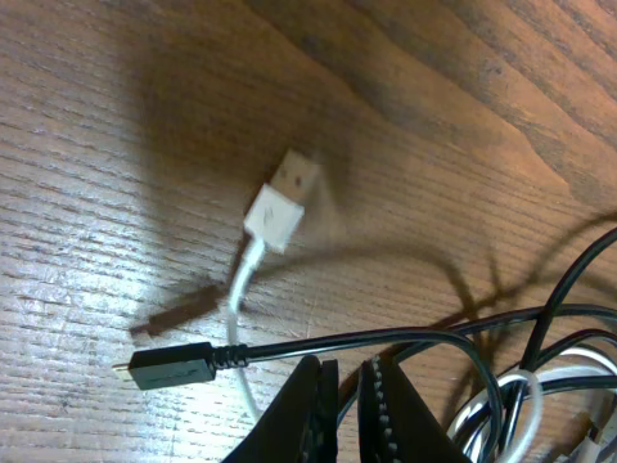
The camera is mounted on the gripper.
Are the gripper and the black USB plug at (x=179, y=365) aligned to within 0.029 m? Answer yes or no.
No
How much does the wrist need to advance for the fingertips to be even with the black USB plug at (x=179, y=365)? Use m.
0.020 m
